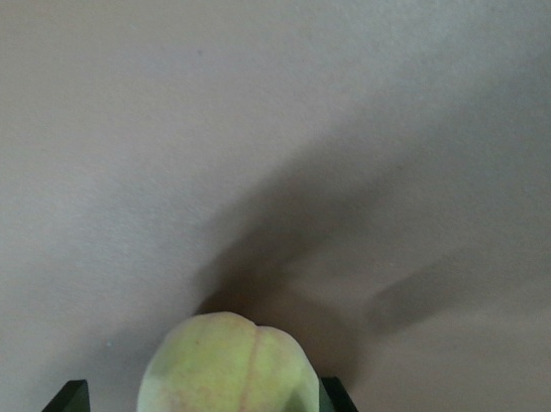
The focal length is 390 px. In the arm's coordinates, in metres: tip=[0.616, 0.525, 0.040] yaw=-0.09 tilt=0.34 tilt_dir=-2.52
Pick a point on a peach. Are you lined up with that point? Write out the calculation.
Peach: pixel (229, 398)
Where the gripper would land: (204, 385)
Offset right in the image ≈ 0.015 m
Offset up in the image ≈ 0.011 m (measured in the arm's xy plane; from this camera angle, the point appears below the landing spot)
Image right, in the arm's axes = (cos(yaw), sin(yaw)) = (cos(-0.09), sin(-0.09)) = (0.996, -0.090)
Image up, in the arm's axes = (-sin(yaw), cos(yaw)) = (0.090, 0.996)
Move = offset right · image right + offset up · image up = 0.015 · (0.996, -0.090) + 0.011 · (0.090, 0.996) = (0.016, 0.010) m
Target = tip + move = (0.616, 0.525) + (0.016, 0.010) = (0.632, 0.535) m
Length of the move = √(0.016² + 0.010²) = 0.019 m
Lined up (within 0.02 m)? 0.019 < 0.02, so yes
